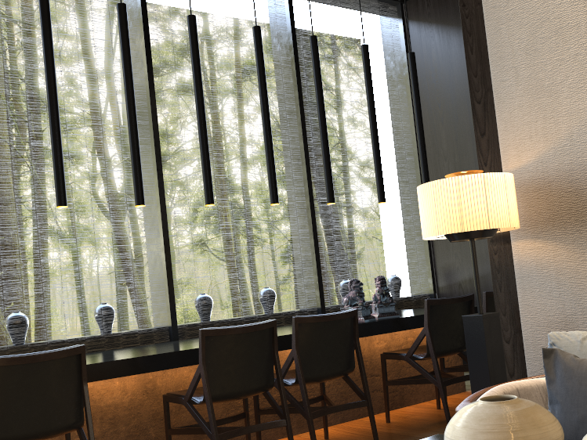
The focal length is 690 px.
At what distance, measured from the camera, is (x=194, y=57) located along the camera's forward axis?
15.1 ft

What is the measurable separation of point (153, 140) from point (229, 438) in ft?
9.60

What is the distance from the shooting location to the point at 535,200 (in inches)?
109

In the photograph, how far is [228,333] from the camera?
3.50 metres

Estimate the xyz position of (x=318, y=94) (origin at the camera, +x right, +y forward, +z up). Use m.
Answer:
(0.19, 5.18, 0.93)

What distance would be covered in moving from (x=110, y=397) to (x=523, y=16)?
291 centimetres

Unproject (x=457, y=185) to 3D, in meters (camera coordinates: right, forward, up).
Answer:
(0.61, 2.56, 0.13)

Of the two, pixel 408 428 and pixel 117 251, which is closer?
pixel 408 428

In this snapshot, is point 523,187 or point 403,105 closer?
point 523,187

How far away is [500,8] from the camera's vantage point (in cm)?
290

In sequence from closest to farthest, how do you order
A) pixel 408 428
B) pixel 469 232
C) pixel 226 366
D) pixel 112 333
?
1. pixel 469 232
2. pixel 226 366
3. pixel 408 428
4. pixel 112 333

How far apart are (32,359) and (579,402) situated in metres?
2.17

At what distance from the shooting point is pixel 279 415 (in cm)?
370

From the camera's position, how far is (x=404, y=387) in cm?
521

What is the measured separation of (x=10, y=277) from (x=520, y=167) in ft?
54.2

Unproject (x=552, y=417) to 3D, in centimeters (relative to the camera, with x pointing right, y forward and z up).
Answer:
(53, 139, -40)

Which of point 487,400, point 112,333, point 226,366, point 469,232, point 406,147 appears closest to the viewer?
point 487,400

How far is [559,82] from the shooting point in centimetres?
268

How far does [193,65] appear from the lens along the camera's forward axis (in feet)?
15.1

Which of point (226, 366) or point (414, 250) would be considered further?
point (414, 250)

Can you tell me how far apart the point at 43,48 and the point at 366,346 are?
9.58 feet

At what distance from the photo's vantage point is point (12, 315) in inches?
196

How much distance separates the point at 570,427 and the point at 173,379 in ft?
8.95
